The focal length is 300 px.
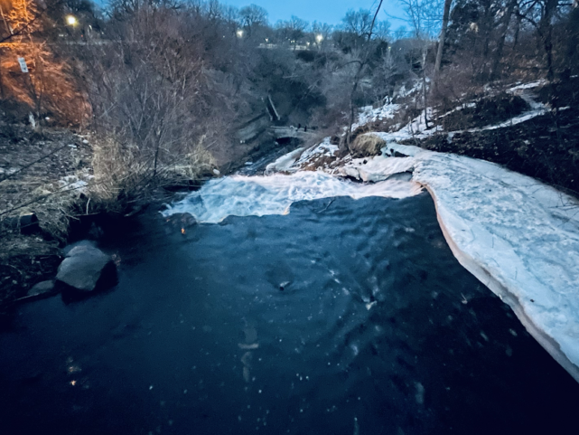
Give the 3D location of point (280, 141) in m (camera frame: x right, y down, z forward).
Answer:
(-0.72, -6.46, 25.59)

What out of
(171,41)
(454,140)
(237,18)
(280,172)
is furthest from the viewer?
(237,18)

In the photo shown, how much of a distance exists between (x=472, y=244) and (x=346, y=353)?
2841 mm

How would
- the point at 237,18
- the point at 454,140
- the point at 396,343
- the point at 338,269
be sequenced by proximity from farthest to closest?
the point at 237,18, the point at 454,140, the point at 338,269, the point at 396,343

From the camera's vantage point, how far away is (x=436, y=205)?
6161 mm

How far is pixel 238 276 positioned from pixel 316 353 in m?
1.85

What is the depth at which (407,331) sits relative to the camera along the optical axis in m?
3.87

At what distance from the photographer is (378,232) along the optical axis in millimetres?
5895

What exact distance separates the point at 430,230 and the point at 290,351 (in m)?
3.64

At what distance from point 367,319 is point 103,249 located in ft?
15.5

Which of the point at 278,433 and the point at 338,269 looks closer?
the point at 278,433

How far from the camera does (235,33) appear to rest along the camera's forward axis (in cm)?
2731

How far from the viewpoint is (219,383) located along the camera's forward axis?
340 centimetres

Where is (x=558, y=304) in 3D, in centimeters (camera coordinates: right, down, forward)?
(326, 104, 365)

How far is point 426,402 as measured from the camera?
3120 mm

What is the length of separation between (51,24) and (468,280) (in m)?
22.2

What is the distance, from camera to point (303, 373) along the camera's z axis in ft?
11.4

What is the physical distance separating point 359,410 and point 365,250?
109 inches

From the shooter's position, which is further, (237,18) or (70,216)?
(237,18)

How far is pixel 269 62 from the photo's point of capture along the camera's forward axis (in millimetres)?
29855

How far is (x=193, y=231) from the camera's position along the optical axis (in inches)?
245

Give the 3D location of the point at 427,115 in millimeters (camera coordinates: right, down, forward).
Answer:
(5440, -4034, 11825)
